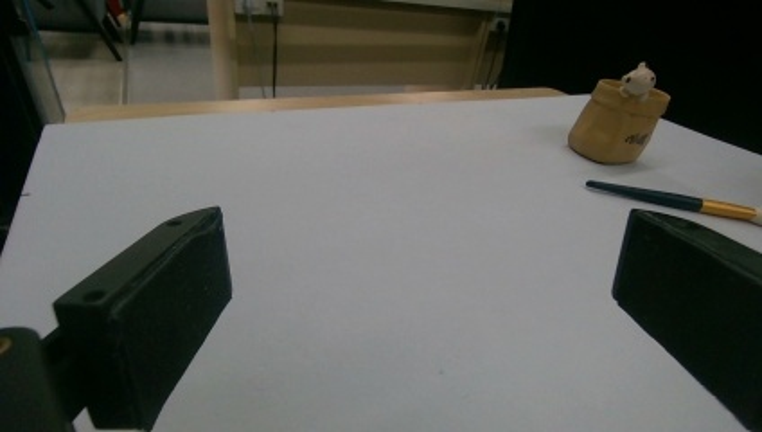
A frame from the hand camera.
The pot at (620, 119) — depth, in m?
0.407 meters
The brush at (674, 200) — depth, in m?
0.363 meters
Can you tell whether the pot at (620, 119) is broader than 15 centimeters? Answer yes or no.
no
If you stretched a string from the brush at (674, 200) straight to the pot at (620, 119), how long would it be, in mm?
100 millimeters
